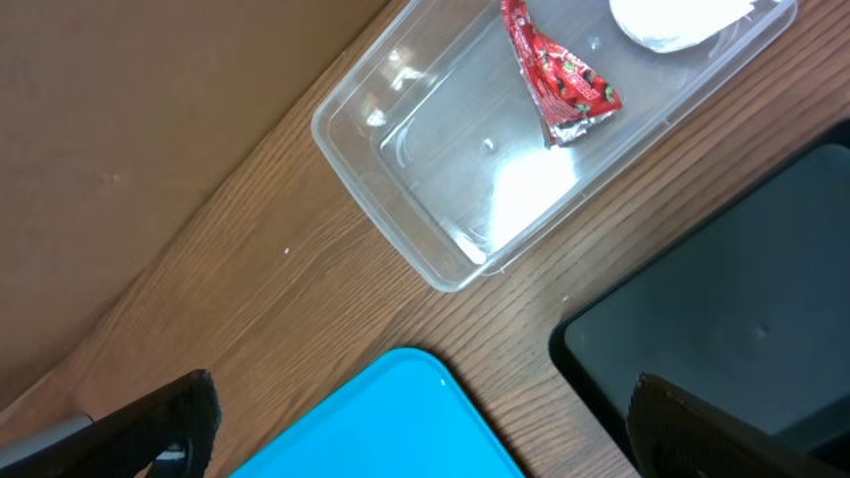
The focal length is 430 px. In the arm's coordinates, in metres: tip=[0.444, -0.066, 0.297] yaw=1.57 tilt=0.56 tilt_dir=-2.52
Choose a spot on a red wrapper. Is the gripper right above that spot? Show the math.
Red wrapper: at (577, 98)
Going straight down, the gripper lands at: (541, 282)
Offset right in the picture ≈ 0.031 m
Offset up in the picture ≈ 0.156 m
Picture right, in the arm's axes = (cos(yaw), sin(yaw)) = (cos(1.57), sin(1.57)) = (0.001, 1.000)
Picture up, in the arm's axes = (-sin(yaw), cos(yaw)) = (-1.000, 0.001)
Move = offset right × picture right + offset up × picture up = 0.031 × (0.001, 1.000) + 0.156 × (-1.000, 0.001) = (-0.156, 0.031) m
Goal = tip + move = (0.444, -0.066) + (-0.156, 0.031) = (0.288, -0.035) m
Distance to move = √((-0.156)² + 0.031²) = 0.159 m
Lined up (within 0.02 m)? 0.159 ≥ 0.02, so no
